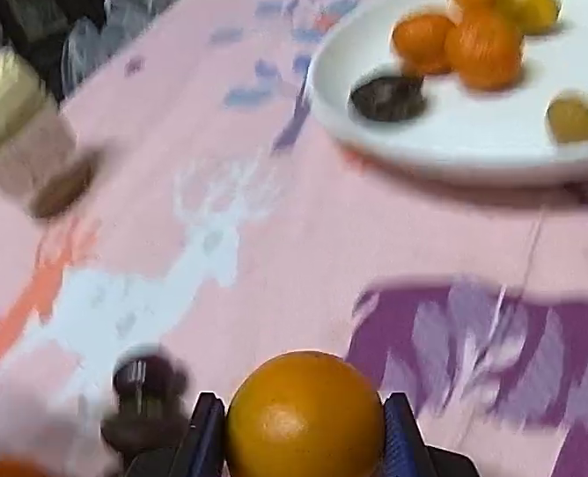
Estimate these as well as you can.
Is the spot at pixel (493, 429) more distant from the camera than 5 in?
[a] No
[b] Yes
b

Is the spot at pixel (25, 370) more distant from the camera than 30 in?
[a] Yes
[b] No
b

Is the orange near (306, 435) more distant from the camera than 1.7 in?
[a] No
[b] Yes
b

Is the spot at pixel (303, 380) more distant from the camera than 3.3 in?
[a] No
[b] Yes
b

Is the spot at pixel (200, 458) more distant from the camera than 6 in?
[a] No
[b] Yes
a

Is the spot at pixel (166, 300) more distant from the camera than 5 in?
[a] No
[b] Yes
b

